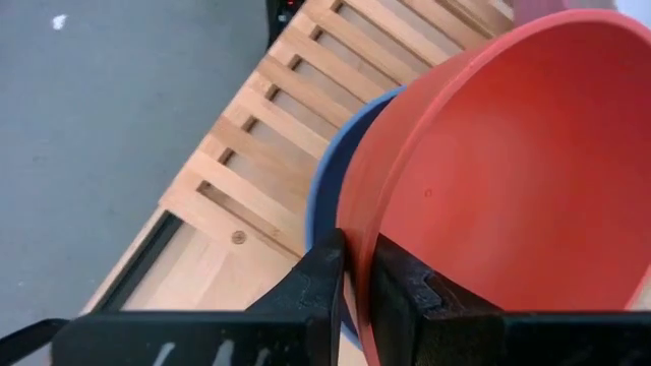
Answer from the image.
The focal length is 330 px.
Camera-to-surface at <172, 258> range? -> 0.371 metres
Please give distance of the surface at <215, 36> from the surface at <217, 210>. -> 1.223 metres
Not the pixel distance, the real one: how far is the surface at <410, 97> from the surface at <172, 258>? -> 0.355 metres
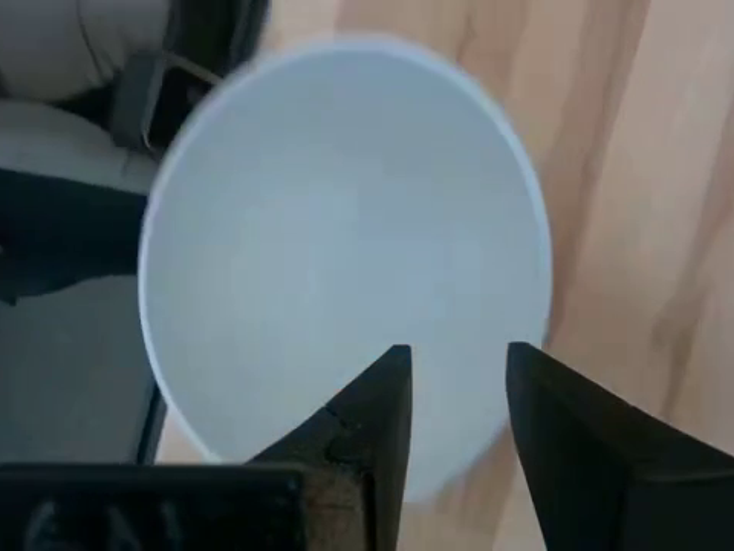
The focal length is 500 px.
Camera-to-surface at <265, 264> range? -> 0.219 metres
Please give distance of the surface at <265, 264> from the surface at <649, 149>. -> 0.163 metres
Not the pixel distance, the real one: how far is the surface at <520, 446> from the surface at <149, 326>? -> 0.147 metres
